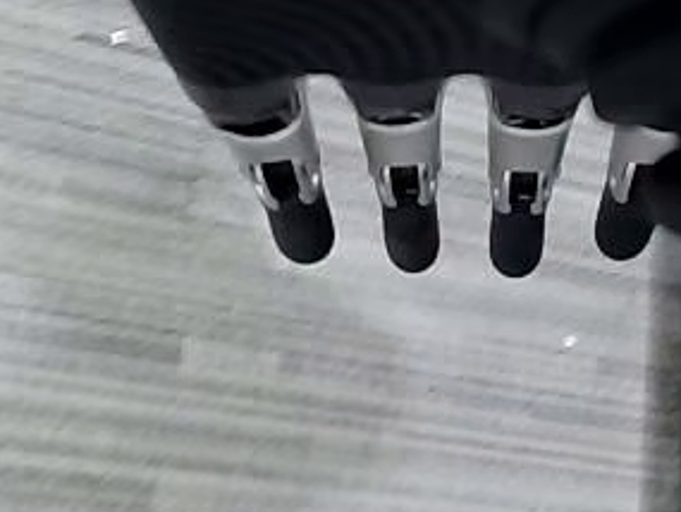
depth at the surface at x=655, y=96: 64 mm
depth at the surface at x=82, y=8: 722 mm
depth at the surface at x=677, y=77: 60 mm
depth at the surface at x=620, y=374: 649 mm
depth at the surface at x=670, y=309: 676 mm
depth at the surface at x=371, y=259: 664 mm
